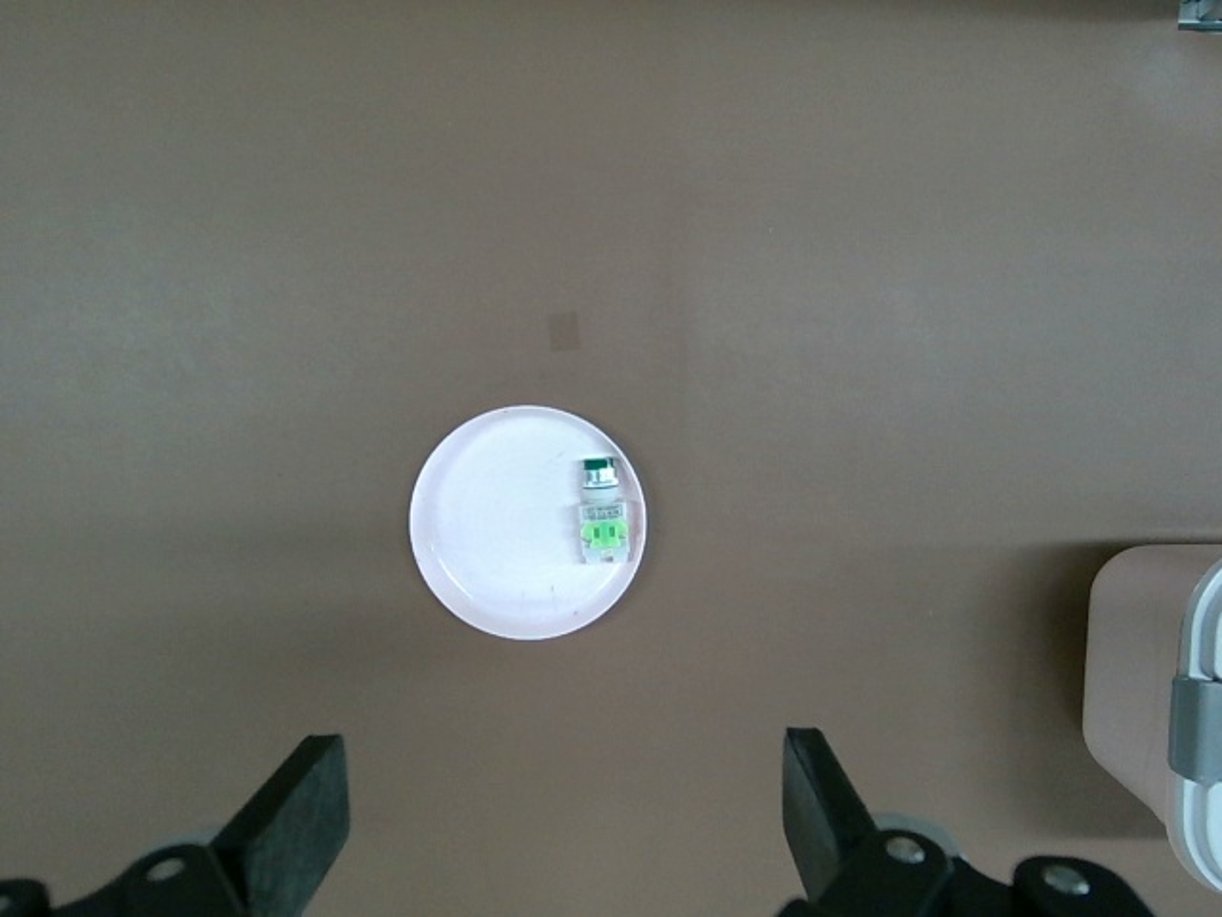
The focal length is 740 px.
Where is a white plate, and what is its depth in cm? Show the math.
Pixel: (499, 554)
Edges: (409, 522), (646, 522)
Size in the image = 646 - 409 = 237 px
True size ≈ 18.6 cm
Depth = focal length · true size / size in the image = 740 · 18.6 / 237 = 58.1 cm
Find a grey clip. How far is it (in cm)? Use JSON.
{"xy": [1188, 726], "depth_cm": 46.5}
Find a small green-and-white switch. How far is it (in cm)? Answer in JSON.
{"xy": [602, 518], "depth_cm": 57.2}
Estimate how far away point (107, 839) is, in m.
0.605
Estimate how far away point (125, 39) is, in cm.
56.0
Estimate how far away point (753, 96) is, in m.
0.578
